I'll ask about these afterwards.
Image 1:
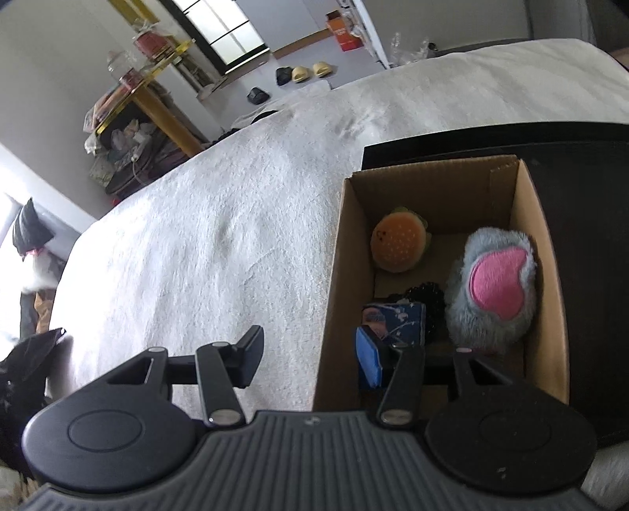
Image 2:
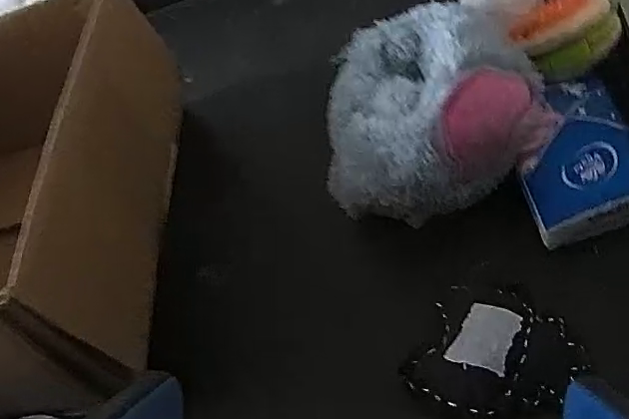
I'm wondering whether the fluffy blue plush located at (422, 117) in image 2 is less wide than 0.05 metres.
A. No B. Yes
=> A.
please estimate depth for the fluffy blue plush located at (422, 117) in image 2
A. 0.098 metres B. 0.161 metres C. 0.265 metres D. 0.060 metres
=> C.
